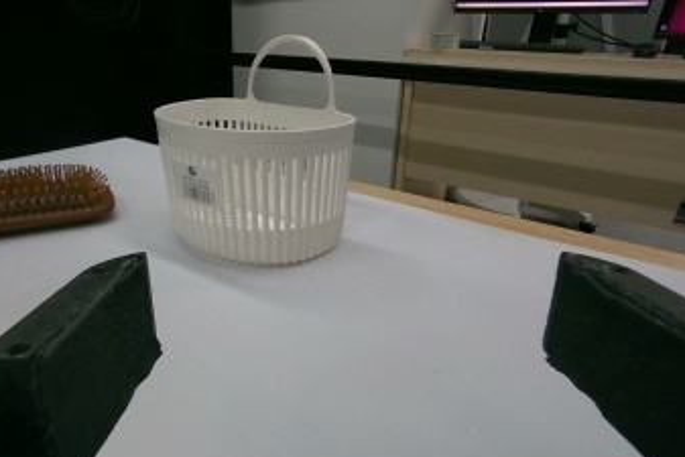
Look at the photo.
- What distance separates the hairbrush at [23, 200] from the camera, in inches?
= 15
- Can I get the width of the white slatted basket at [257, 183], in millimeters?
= 138
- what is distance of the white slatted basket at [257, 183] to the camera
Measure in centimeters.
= 30
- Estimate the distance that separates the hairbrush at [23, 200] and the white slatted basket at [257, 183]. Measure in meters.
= 0.23
